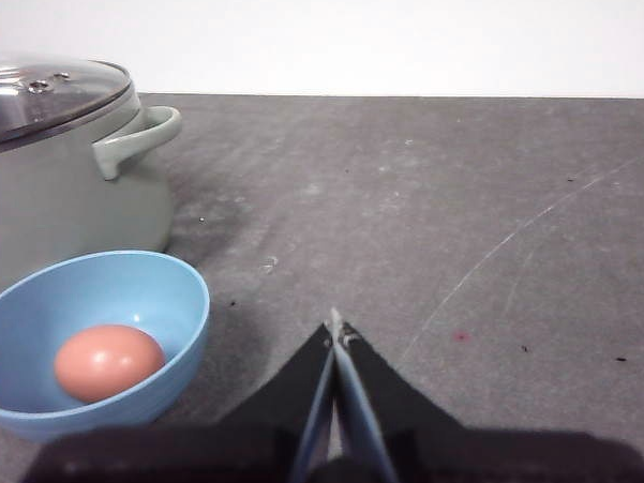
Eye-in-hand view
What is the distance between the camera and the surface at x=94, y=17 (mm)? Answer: 829
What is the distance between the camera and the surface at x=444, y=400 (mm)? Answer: 265
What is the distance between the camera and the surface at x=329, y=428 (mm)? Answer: 116
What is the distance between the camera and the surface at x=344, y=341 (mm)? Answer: 115
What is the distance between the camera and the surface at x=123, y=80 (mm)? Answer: 350
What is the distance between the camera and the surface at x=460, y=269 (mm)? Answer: 366
